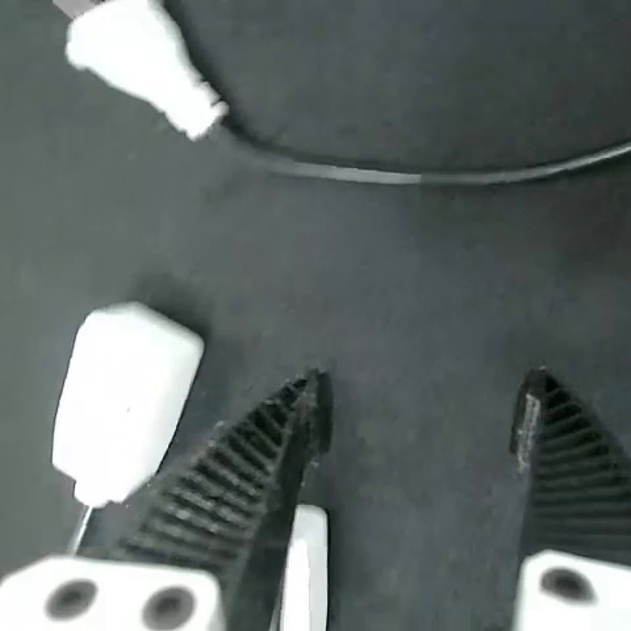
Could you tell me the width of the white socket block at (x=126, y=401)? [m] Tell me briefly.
0.033 m wide.
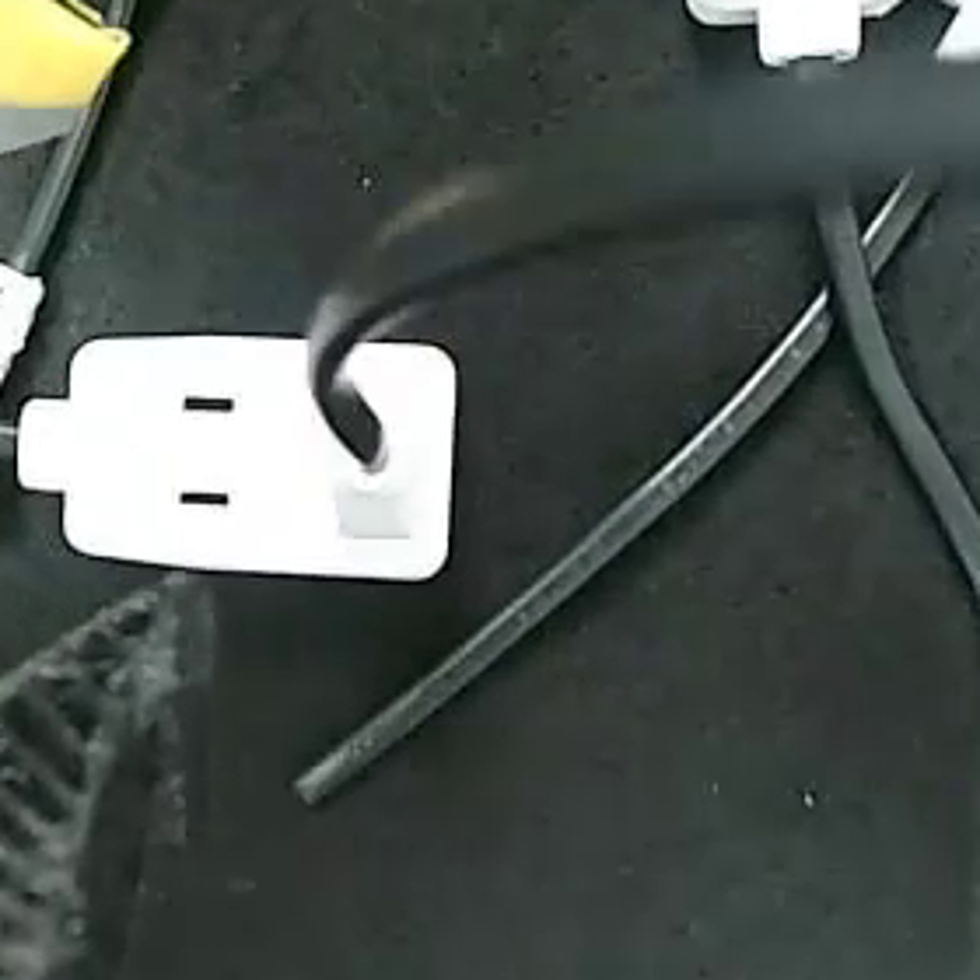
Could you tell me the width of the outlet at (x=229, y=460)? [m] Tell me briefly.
0.030 m wide.
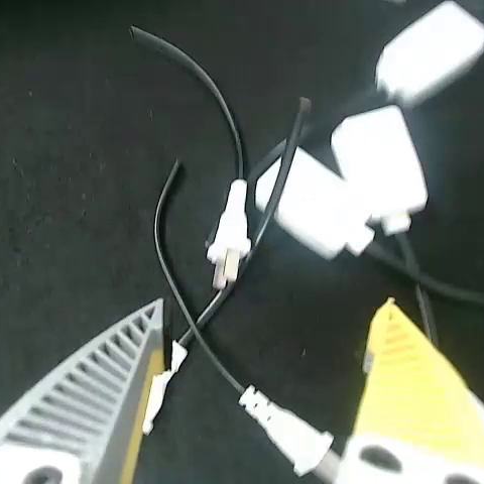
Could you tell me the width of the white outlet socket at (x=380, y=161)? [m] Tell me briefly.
0.035 m wide.
